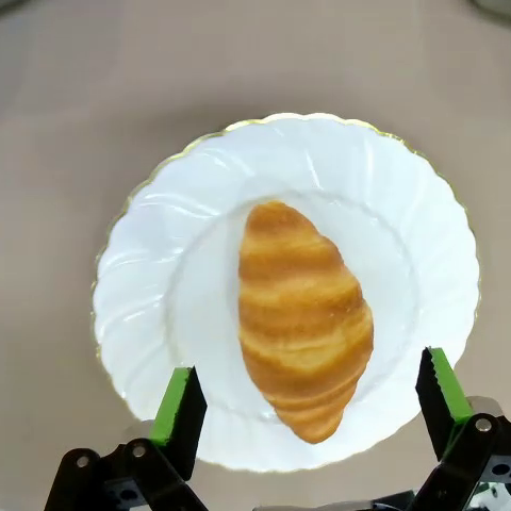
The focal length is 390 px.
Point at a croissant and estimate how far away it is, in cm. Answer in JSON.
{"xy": [306, 325], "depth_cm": 17.3}
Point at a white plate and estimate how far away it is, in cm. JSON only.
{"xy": [373, 196], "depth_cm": 19.3}
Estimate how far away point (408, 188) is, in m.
0.193
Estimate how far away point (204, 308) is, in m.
0.203
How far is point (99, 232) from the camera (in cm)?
19.0
